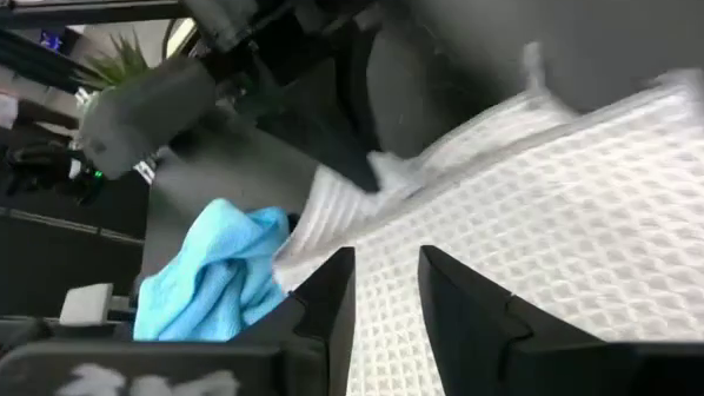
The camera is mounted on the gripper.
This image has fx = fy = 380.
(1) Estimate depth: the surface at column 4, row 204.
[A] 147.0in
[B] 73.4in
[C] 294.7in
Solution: B
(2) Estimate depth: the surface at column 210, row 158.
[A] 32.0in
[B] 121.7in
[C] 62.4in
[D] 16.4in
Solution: D
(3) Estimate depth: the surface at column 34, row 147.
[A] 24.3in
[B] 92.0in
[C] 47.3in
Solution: A
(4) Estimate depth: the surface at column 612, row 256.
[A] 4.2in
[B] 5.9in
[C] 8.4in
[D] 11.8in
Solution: B
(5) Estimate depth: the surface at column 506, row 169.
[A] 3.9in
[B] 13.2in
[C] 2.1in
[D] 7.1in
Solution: D
